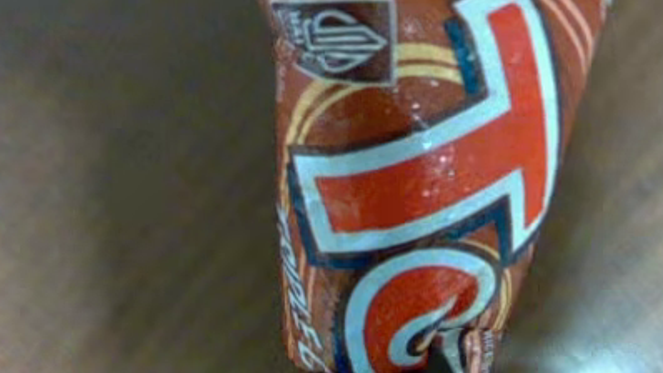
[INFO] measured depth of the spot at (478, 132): 6.6 centimeters
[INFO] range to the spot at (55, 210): 10.1 centimeters
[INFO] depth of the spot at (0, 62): 10.0 centimeters
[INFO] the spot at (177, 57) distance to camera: 9.6 centimeters
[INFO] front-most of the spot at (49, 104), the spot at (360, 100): The spot at (360, 100)
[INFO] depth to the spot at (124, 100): 9.7 centimeters
